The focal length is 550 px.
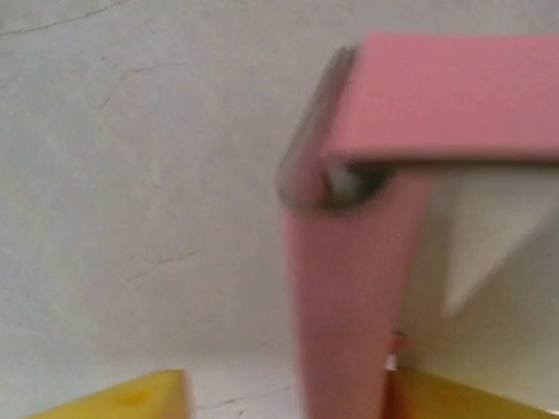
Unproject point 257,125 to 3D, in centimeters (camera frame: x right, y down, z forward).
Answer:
(-0.5, -1.8, 11.9)

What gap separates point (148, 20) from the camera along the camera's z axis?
11.6 centimetres

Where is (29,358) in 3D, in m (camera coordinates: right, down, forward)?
(-0.056, 0.033, 0.123)

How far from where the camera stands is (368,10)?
0.383 feet

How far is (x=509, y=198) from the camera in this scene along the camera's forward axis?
121 mm

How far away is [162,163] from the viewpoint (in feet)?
0.391

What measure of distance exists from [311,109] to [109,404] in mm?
71

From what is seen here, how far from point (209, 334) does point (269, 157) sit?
0.042 m

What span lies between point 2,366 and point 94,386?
21 millimetres

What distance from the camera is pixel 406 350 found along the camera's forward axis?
12.4 cm

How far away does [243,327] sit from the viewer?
12.3 centimetres

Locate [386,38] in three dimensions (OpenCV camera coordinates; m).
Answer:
(0.023, -0.037, 0.117)

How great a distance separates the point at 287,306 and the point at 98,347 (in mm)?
43

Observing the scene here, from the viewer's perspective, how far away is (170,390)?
0.268 ft

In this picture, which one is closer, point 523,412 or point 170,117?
point 523,412

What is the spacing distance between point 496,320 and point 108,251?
0.290 feet

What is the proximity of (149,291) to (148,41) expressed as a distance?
55mm

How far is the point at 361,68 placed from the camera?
11.5 cm

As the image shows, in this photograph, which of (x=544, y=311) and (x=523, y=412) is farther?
(x=544, y=311)

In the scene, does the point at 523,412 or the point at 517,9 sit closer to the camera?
the point at 523,412

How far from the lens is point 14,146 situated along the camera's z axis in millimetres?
118
